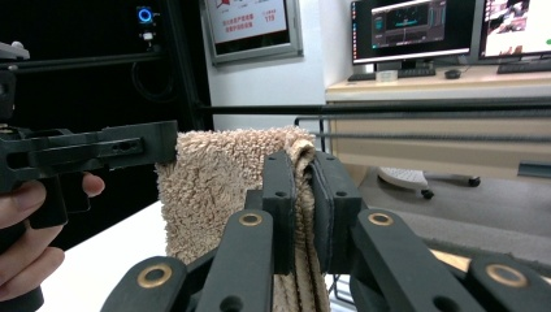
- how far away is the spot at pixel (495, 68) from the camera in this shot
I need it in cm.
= 130.0
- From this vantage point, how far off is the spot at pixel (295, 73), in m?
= 1.496
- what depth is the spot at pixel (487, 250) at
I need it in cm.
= 123.8
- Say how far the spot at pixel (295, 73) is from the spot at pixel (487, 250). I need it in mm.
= 1223
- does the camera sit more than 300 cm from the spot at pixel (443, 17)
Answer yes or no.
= No
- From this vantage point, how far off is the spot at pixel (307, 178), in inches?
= 4.0
